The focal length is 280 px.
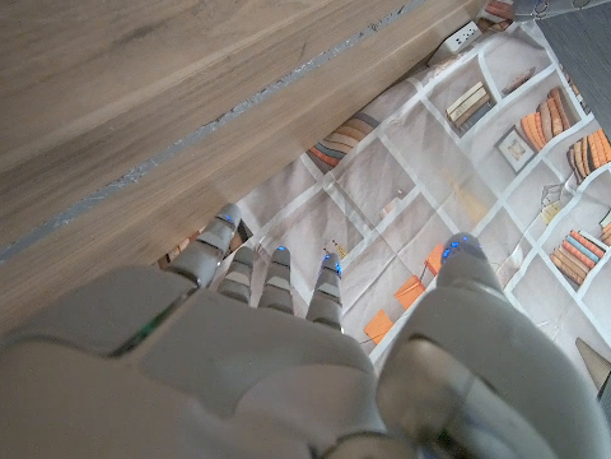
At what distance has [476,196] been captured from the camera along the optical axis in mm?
658

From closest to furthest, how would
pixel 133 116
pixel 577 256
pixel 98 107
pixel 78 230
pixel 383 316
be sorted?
pixel 98 107, pixel 133 116, pixel 78 230, pixel 383 316, pixel 577 256

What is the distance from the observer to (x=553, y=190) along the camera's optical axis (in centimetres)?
70.8

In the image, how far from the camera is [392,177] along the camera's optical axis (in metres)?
0.622

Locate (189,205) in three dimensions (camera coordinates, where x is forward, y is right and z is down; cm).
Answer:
(41.2, -16.3, -3.0)

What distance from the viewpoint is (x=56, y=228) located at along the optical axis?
10.15 inches

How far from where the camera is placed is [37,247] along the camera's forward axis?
0.854 ft

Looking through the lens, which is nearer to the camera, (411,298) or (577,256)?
(411,298)

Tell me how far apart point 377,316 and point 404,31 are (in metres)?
0.469

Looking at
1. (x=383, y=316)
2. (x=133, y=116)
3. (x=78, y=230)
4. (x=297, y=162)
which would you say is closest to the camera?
(x=133, y=116)

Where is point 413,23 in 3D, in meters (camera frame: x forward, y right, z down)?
(0.473, 0.179, -0.313)

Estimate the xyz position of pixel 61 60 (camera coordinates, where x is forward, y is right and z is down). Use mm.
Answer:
(160, -128, -82)

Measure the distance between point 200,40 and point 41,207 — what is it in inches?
6.60

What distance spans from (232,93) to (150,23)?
109mm

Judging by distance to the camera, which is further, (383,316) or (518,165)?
(518,165)

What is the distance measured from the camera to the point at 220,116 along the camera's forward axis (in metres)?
0.298

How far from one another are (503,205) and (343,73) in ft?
1.676

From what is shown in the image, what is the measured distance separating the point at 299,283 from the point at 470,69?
65.8 centimetres

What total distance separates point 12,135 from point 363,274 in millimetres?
509

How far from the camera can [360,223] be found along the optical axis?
592mm

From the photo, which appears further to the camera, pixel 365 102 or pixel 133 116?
pixel 365 102

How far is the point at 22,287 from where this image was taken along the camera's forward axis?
289 millimetres

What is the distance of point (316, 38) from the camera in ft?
1.018
